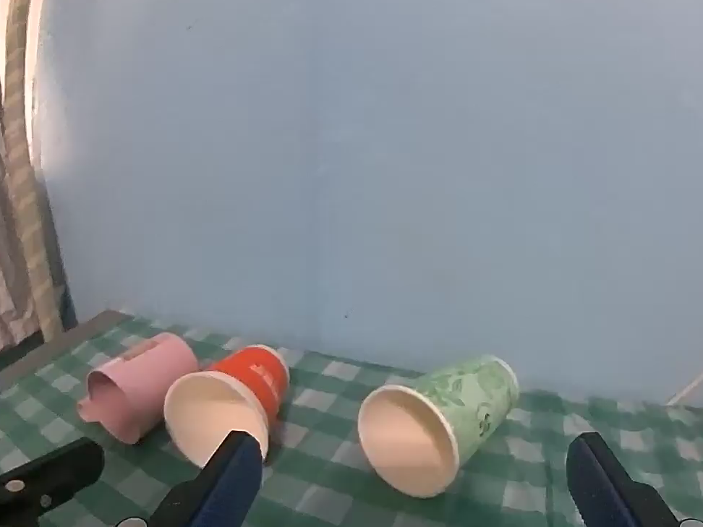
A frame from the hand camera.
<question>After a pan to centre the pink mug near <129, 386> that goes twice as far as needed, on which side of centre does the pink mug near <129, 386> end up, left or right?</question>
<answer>right</answer>
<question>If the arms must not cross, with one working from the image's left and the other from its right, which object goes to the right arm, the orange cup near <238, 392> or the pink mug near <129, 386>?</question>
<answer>the orange cup</answer>
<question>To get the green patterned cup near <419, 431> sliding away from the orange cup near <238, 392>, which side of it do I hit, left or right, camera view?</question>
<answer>left</answer>
